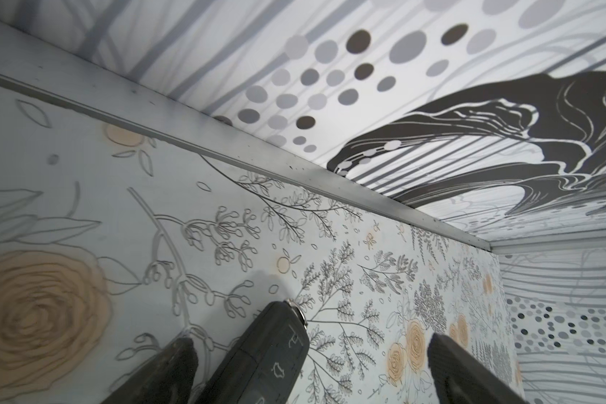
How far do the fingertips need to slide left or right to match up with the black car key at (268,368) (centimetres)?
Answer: left 1.7 cm
